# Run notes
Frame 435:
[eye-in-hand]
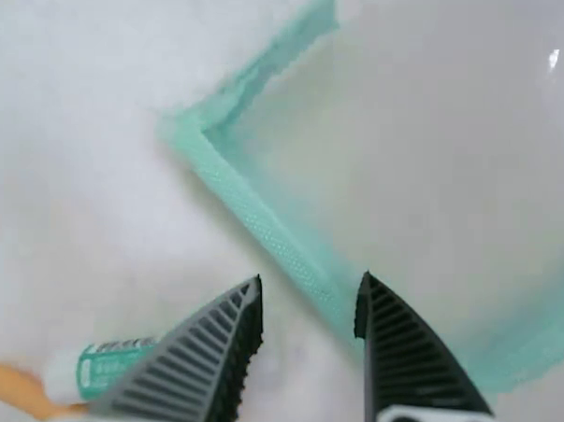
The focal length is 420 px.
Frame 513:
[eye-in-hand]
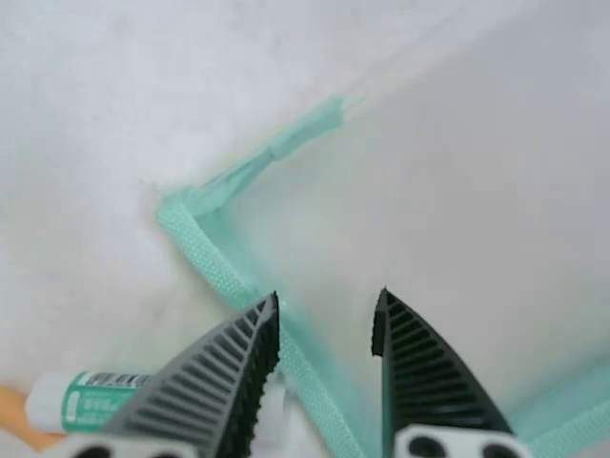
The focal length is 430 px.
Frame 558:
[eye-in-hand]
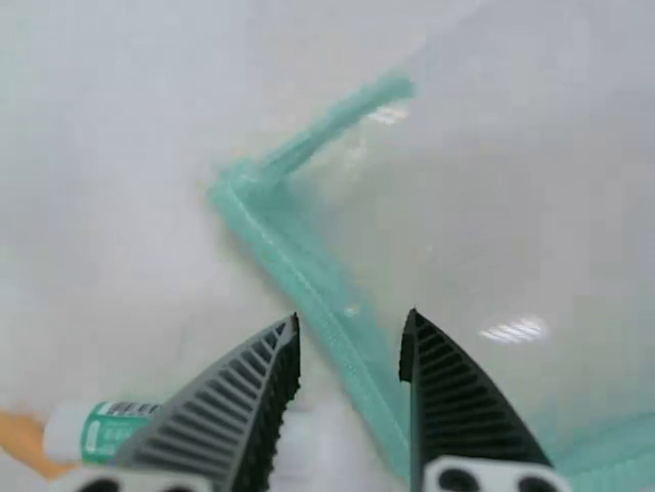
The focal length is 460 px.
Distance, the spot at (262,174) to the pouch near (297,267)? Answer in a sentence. It comes to 2.8 cm.
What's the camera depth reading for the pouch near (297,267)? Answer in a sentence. I'd say 13.3 cm.
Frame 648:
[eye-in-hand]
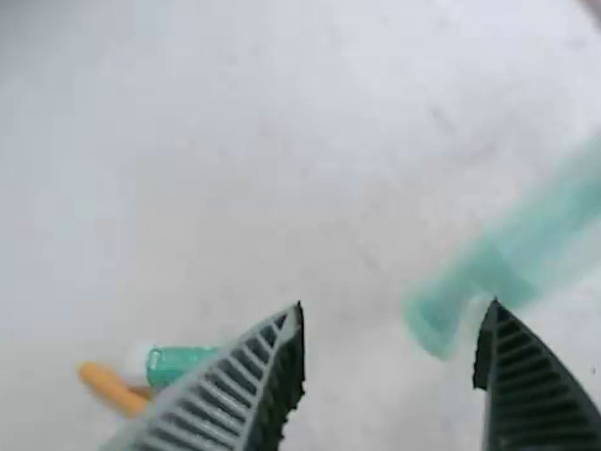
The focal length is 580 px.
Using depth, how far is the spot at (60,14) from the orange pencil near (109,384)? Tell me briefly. Looks like 19.0 cm.
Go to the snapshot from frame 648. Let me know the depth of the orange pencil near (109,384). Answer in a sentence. I'd estimate 28.8 cm.
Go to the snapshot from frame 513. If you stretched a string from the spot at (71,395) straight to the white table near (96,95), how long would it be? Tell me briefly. roughly 9.2 cm
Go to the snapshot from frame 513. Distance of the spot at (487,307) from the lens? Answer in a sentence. It's roughly 13.5 cm from the lens.
